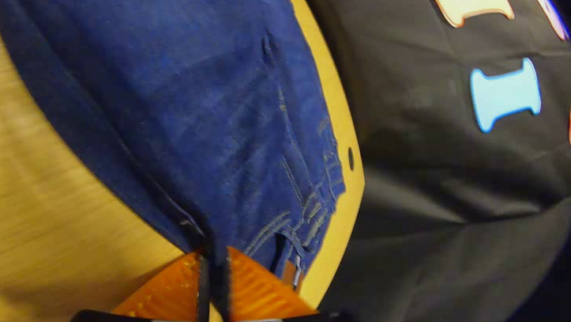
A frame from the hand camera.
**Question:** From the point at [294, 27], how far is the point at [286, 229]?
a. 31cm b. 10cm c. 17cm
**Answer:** a.

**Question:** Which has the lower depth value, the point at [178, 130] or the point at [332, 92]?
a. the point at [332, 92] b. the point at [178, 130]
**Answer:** b.

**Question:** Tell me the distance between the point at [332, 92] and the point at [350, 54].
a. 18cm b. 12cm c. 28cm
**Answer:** a.

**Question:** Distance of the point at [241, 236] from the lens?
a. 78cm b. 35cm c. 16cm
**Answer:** c.

